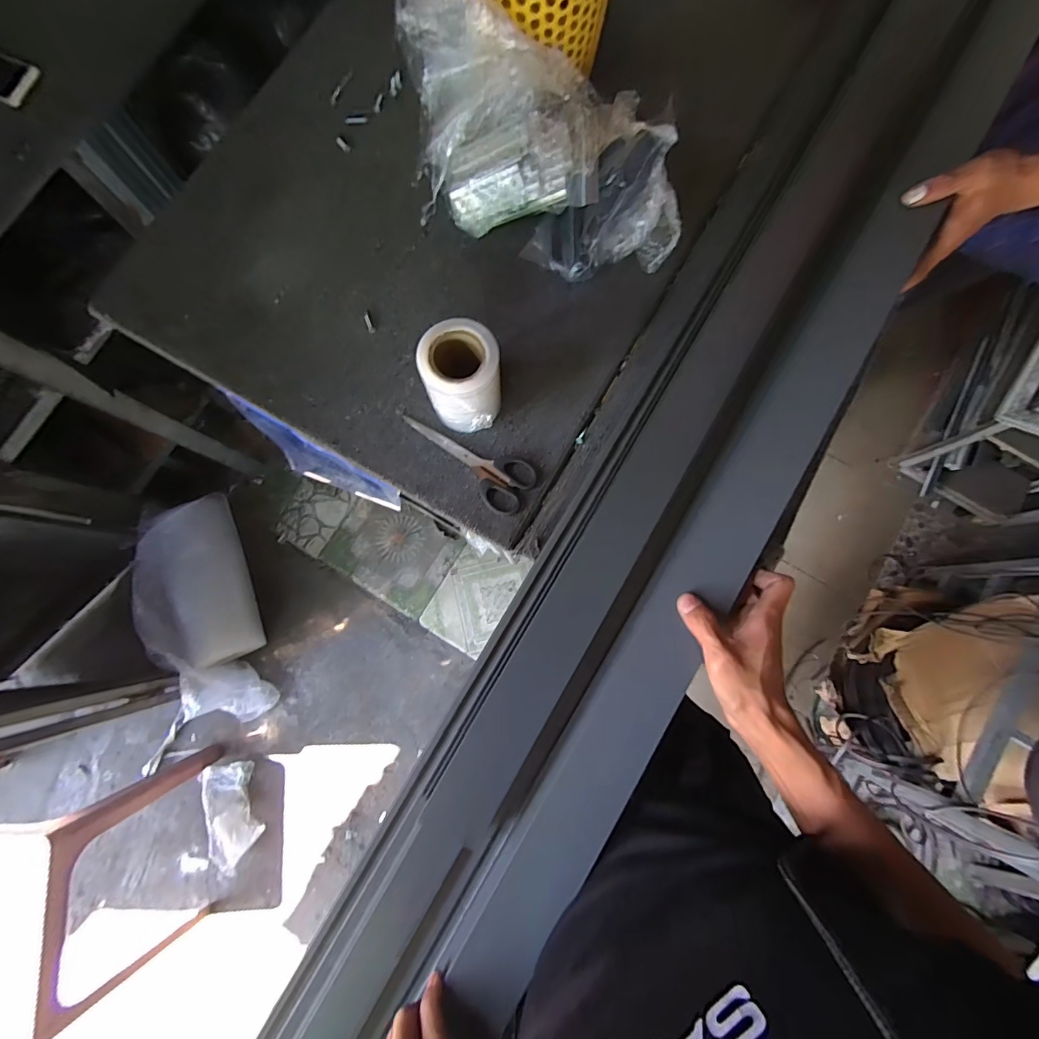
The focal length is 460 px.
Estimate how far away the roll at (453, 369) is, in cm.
48.9
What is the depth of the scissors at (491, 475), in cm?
53.0
